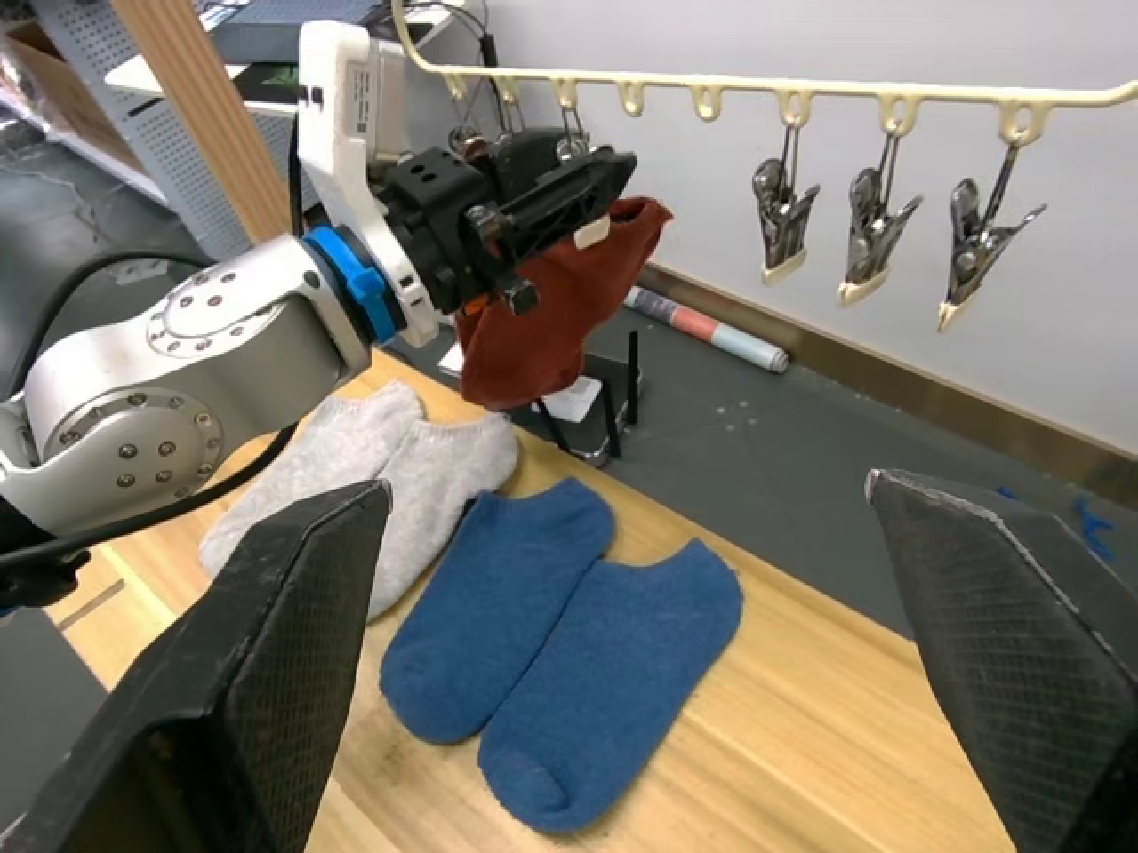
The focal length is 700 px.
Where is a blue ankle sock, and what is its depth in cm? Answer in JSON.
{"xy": [637, 635], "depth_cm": 36.8}
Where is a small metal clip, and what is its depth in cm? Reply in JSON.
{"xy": [875, 231], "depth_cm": 26.1}
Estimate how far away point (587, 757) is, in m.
0.335
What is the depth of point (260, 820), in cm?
6.4
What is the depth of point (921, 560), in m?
0.091
